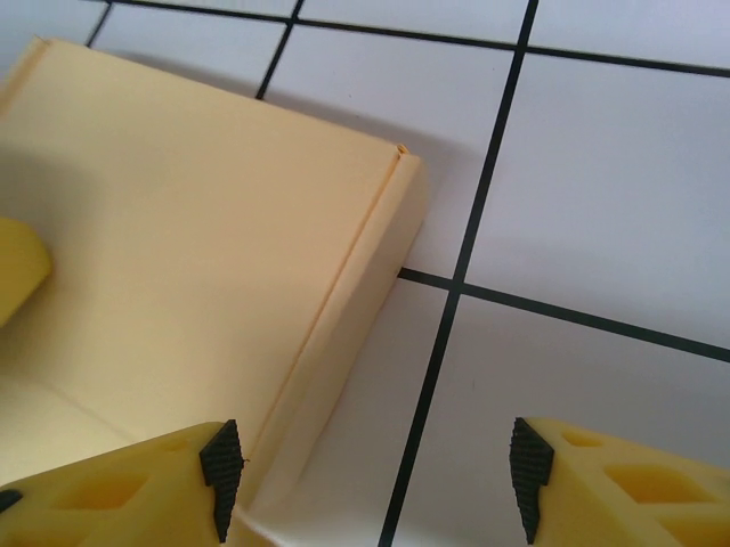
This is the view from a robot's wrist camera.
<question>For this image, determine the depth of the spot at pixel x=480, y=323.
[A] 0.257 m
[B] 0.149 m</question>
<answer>[B]</answer>
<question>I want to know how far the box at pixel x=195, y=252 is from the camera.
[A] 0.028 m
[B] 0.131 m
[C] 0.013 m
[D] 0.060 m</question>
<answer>[B]</answer>
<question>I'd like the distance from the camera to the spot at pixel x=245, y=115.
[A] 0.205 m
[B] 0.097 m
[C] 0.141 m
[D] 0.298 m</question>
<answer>[C]</answer>
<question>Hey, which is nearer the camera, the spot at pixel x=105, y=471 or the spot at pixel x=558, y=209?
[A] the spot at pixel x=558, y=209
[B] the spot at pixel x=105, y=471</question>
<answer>[B]</answer>
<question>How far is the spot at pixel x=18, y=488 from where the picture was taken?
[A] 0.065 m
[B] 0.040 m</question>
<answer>[A]</answer>
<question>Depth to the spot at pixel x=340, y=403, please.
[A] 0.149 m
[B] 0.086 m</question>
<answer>[A]</answer>
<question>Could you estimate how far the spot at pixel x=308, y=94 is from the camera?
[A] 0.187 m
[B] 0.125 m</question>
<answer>[A]</answer>
